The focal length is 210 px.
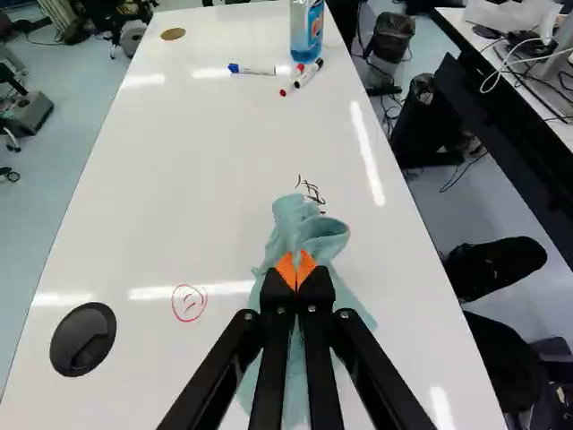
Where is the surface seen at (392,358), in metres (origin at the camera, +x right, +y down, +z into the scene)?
(0.119, 0.165, 0.261)

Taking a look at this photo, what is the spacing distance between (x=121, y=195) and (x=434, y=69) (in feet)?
8.57

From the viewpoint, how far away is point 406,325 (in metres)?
0.28

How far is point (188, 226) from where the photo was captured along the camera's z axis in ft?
1.13

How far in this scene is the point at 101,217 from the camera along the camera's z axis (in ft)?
1.16

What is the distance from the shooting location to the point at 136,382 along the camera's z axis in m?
0.25

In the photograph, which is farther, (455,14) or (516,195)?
(516,195)

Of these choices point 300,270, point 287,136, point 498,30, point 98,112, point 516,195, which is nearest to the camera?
point 300,270

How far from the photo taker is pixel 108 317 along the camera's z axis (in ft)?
0.93

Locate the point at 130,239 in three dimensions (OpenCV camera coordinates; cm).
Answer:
(-26.1, 2.4, 33.4)

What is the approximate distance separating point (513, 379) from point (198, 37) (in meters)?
1.43

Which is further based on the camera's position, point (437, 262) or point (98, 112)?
point (98, 112)

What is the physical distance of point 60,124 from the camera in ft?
5.25

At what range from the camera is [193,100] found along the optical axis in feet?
1.61

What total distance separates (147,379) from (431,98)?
4.790 feet

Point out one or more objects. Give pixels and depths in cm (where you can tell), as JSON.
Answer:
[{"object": "worktop", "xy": [179, 179], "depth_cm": 38.8}, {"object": "bunched towel", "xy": [309, 226], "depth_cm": 19.9}, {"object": "black scribble", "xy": [313, 197]}]

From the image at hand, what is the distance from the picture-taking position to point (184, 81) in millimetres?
526

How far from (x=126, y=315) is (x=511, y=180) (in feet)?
3.07
